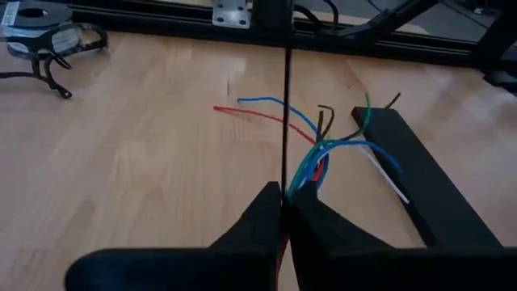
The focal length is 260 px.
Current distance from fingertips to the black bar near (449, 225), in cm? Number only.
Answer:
15.8
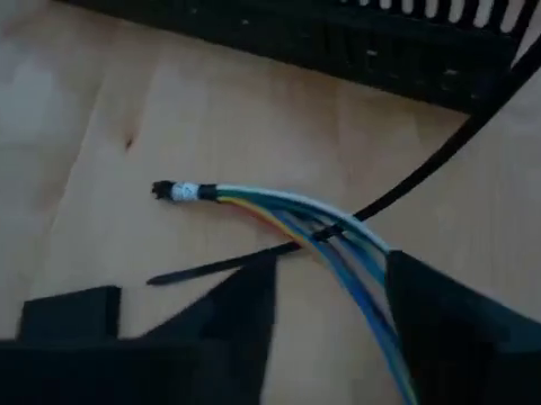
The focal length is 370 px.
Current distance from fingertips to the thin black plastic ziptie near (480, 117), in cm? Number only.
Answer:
13.4
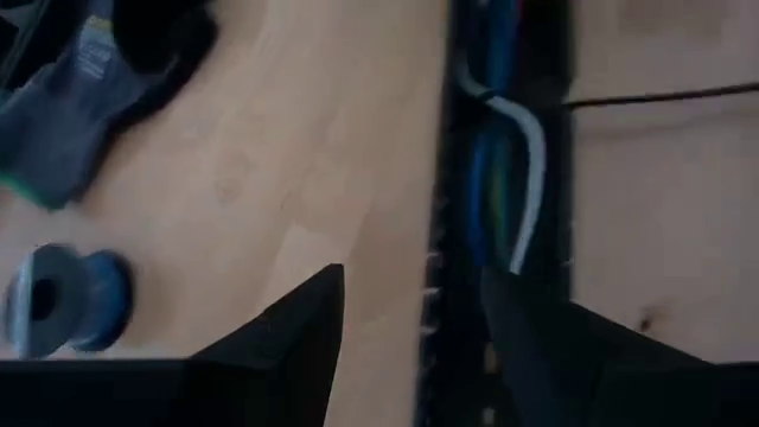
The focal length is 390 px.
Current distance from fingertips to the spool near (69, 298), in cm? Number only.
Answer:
22.8
